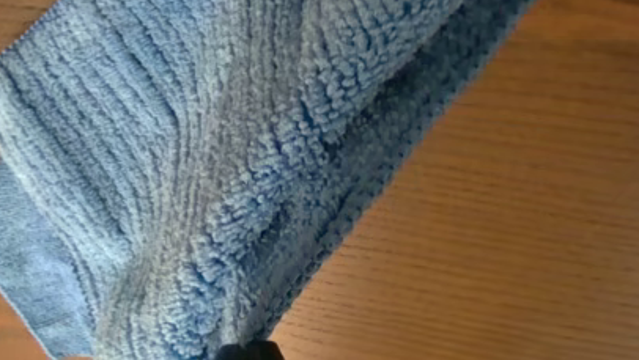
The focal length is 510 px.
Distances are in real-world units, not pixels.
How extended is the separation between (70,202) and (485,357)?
0.184 m

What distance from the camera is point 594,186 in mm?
184

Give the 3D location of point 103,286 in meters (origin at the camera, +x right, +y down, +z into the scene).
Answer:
(-0.083, 0.041, 0.185)

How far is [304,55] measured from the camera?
13.4 centimetres

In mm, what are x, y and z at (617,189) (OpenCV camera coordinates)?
(97, 3, 184)

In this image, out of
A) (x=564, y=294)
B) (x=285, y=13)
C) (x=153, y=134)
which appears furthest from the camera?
(x=564, y=294)

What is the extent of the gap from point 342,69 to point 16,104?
4.66 inches

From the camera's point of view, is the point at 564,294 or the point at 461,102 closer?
the point at 461,102

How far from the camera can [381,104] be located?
0.138 meters

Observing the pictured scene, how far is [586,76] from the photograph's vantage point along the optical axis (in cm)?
16.5

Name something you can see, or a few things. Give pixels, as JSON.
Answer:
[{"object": "ribbed blue cloth", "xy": [263, 134]}]

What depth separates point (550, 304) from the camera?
0.212 metres

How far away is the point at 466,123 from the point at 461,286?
71 mm

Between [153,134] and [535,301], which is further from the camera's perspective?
[535,301]

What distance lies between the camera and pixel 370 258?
207mm

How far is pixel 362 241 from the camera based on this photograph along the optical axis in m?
0.203

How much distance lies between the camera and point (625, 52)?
0.161m

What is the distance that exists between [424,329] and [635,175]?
3.82 inches
